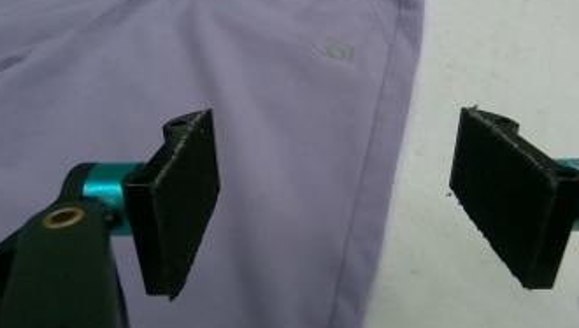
the spot at pixel (509, 142) depth estimate ... 8.5cm.
depth of the spot at pixel (195, 230) ... 9.4cm.
closer one (the spot at pixel (162, 42), the spot at pixel (269, 206)) ... The spot at pixel (269, 206).
distant one of the spot at pixel (290, 151), the spot at pixel (576, 262) ... The spot at pixel (290, 151).
the spot at pixel (379, 155) distance from lens ... 18.1cm.
the spot at pixel (576, 262) → the spot at pixel (195, 230) length ... 14.5cm.
point-to-point distance the spot at pixel (290, 151)–the spot at pixel (162, 42) ... 12.4cm.
